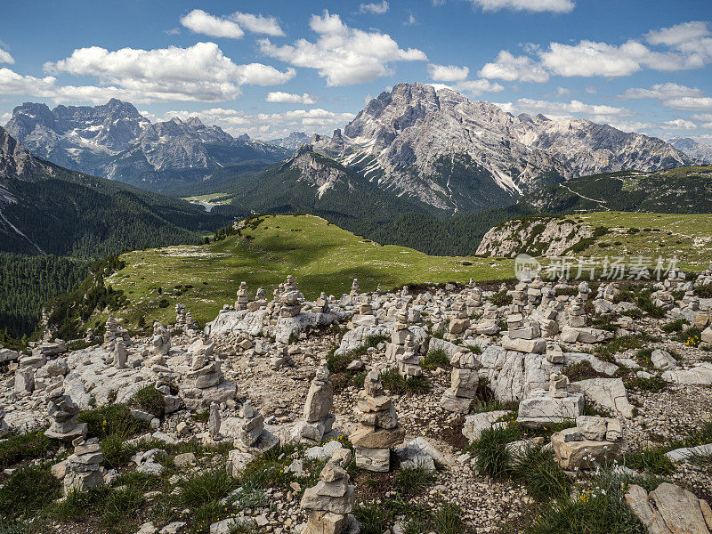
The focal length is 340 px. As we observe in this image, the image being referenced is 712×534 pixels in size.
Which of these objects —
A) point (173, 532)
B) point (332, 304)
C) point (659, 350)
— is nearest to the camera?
point (173, 532)

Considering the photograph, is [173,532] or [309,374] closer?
[173,532]

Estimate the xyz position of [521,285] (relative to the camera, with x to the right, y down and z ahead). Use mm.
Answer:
(17601, 1935, 35688)

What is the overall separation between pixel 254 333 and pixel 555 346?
21.4 m

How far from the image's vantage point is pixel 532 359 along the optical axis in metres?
16.7

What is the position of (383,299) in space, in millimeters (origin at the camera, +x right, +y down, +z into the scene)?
(3395, 4063, 42094)

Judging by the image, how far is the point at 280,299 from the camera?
27.8m

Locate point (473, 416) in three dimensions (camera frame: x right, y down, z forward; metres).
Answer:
(4.72, 6.01, 13.58)

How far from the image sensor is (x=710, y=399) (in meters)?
13.6

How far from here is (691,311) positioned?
23.7 m

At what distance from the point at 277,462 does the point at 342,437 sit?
2732mm

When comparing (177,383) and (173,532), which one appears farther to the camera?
(177,383)

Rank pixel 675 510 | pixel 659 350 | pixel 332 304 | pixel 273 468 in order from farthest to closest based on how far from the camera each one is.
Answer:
1. pixel 332 304
2. pixel 659 350
3. pixel 273 468
4. pixel 675 510

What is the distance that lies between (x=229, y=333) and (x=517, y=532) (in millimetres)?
25395

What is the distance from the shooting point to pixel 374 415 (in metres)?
11.0

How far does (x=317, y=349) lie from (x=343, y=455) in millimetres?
14831

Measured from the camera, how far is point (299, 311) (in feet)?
91.0

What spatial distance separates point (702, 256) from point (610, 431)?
299 ft

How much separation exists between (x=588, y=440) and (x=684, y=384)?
8593mm

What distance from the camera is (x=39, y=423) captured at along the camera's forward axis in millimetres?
17234

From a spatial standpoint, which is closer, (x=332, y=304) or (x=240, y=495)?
(x=240, y=495)

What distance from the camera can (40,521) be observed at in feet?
31.8

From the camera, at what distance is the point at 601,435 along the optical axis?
10281mm
